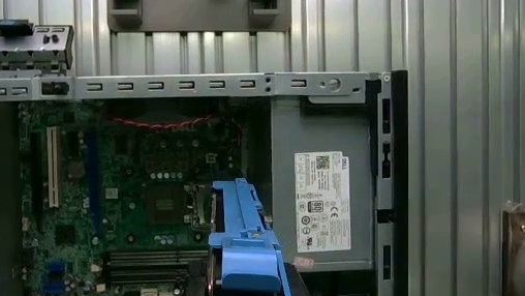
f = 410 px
Input: Point to a white sticker, then give the depth in cm. Write "can't see it" for anything that's not in the picture.
Output: (321, 199), 31.6 cm
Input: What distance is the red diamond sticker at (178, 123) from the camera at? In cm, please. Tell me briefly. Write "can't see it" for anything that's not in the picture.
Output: can't see it
Input: Where in the image do you see the motherboard, and how far from the camera (in cm)? Write "can't see it" for anything that's not in the picture.
Output: (145, 189), 45.0 cm
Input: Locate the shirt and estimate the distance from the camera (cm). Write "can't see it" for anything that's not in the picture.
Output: can't see it
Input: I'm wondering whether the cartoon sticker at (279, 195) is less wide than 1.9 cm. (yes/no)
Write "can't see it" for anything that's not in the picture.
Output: can't see it
